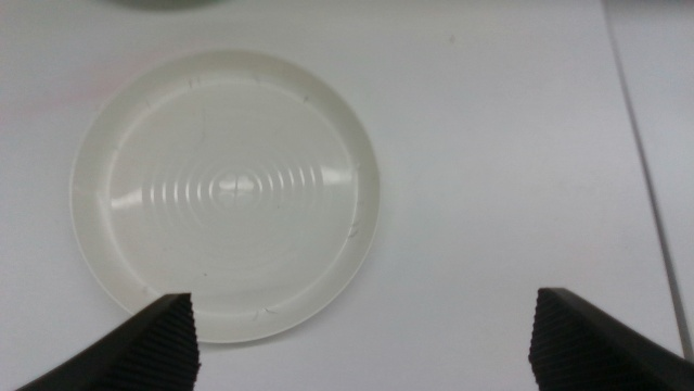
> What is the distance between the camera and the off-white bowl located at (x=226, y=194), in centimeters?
30.9 cm
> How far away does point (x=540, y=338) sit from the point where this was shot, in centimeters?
11.3 cm
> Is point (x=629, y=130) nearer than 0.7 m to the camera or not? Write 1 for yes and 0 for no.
1
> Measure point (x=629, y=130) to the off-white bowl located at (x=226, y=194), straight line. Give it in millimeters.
288 mm
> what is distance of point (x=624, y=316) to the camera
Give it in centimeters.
31.9 cm
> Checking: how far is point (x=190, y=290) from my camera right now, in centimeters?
29.3 cm
